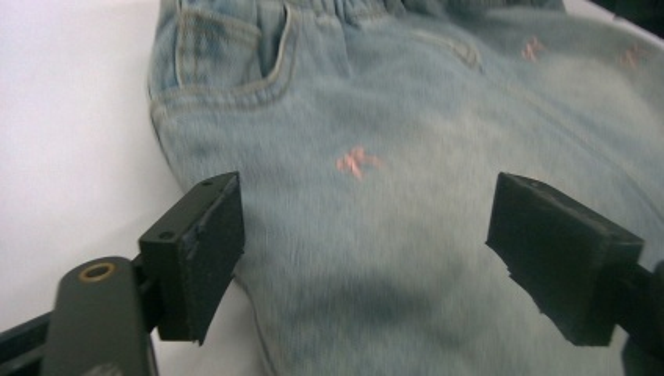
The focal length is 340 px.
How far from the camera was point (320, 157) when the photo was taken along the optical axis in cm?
14.8

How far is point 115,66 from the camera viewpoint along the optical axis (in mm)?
180

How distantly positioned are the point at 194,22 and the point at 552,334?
0.598ft

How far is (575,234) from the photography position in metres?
0.071

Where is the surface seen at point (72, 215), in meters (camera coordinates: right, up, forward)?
(-0.100, -0.010, 0.130)

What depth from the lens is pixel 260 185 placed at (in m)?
0.120

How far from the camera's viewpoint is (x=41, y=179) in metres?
0.136

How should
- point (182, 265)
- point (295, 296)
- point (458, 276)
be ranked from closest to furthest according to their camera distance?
1. point (182, 265)
2. point (295, 296)
3. point (458, 276)

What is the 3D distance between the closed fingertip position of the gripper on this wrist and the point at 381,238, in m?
0.017

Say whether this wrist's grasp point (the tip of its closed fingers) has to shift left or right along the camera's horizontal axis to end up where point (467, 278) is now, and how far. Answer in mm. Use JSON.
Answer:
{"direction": "right", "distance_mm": 38}

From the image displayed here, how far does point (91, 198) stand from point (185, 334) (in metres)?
0.099

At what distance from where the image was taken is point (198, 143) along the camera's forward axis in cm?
12.0

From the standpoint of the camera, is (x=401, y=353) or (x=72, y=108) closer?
(x=401, y=353)

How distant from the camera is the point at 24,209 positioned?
0.128 meters

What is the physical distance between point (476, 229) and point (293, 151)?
0.081 m

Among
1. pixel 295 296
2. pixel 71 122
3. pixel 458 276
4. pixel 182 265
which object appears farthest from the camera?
pixel 71 122

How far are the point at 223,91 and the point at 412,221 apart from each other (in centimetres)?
10.1

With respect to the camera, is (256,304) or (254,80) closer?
(256,304)

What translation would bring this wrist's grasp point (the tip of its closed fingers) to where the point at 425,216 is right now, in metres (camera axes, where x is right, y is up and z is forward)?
(0.026, -0.009, 0.020)

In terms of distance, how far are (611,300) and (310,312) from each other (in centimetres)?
6.8

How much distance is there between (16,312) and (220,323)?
0.063 meters

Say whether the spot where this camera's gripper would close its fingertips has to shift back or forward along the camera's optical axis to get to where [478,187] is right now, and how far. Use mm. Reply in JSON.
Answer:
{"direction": "forward", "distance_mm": 44}

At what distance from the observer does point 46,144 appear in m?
0.145

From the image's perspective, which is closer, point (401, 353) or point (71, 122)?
point (401, 353)

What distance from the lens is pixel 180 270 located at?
2.50 inches

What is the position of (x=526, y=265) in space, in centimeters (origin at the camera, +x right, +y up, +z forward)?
(4.8, -1.9, 8.3)

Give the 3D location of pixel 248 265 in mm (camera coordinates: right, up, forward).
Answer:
(-24, -22, 98)
